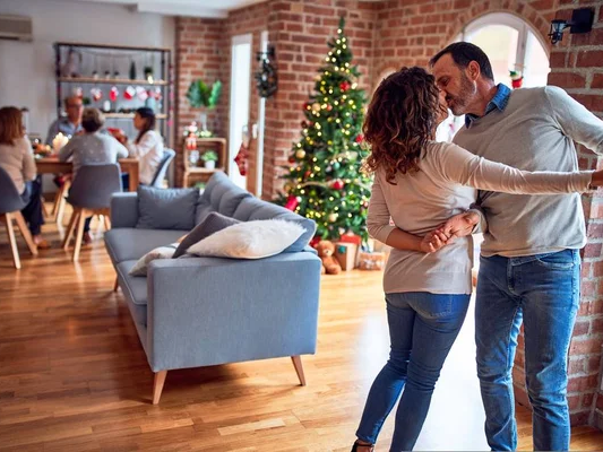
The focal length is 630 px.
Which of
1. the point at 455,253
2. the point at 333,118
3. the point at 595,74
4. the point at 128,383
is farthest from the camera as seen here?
the point at 333,118

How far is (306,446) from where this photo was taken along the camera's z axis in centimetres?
273

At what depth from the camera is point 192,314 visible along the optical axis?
297 cm

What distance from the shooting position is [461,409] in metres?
3.13

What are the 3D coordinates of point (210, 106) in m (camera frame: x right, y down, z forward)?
(-1.22, -1.61, 8.43)

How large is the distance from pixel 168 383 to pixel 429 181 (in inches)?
75.6

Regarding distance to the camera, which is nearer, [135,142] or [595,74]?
[595,74]

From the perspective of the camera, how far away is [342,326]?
425cm

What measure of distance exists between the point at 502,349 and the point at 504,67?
3.13 meters

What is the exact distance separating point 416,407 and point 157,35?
752cm

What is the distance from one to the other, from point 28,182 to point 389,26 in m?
3.60

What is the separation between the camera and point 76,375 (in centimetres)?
328

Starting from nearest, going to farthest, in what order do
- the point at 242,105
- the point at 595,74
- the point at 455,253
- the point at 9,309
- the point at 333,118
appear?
the point at 455,253
the point at 595,74
the point at 9,309
the point at 333,118
the point at 242,105

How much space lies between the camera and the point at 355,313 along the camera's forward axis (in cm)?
450

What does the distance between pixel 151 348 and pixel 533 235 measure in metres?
1.80

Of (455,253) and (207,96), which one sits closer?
(455,253)

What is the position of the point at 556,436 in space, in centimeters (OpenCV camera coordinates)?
(87, 72, 216)

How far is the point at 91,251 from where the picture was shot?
5.79m

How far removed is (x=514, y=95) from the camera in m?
2.17

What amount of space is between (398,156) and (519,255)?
21.8 inches

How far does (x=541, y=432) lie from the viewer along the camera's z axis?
7.13 ft

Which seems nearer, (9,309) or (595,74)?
(595,74)

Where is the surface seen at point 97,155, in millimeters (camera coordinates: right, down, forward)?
(-1802, -626, 5533)
